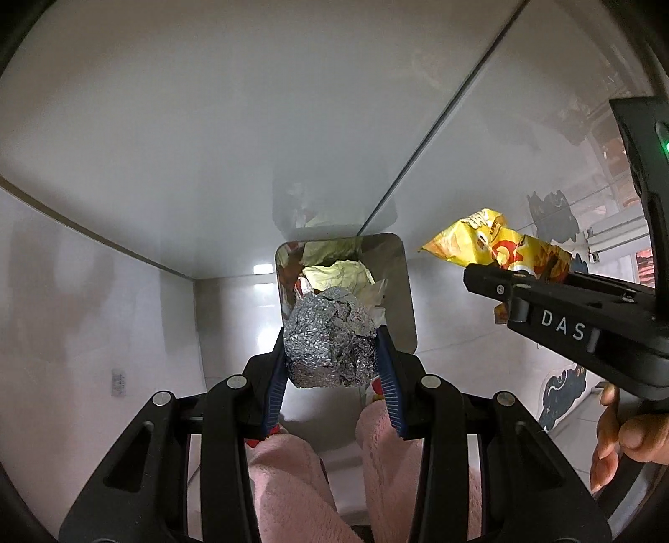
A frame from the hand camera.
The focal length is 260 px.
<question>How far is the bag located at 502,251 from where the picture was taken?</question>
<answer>13.6 cm.</answer>
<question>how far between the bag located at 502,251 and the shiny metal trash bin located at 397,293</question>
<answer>25.1 cm.</answer>
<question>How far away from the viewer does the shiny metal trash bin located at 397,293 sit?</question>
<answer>38.2 cm.</answer>
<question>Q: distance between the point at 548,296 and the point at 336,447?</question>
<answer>73.6 cm.</answer>
